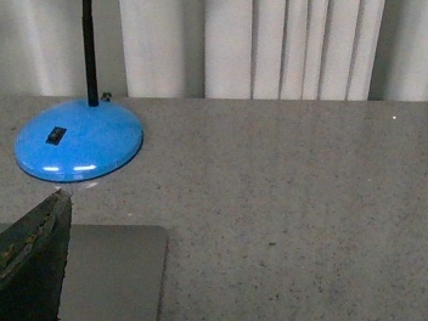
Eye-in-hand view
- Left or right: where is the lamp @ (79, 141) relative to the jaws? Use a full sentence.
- Measured against the claw, the lamp @ (79, 141) lies left.
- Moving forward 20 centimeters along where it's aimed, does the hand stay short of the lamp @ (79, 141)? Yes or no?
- Yes.
